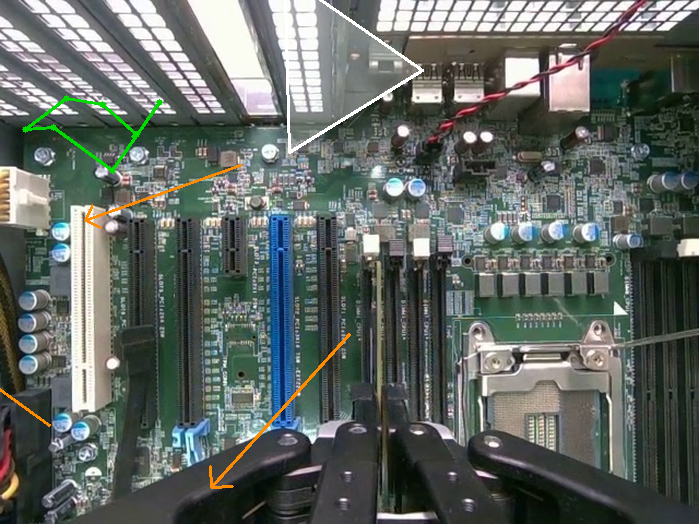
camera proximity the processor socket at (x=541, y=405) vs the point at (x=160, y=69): the point at (x=160, y=69)
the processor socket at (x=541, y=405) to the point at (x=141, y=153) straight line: 21 cm
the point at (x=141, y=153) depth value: 19 cm
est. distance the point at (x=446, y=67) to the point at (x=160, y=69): 11 cm
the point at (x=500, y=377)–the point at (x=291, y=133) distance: 14 cm
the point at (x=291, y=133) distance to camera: 20 cm
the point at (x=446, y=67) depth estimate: 18 cm
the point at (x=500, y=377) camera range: 19 cm
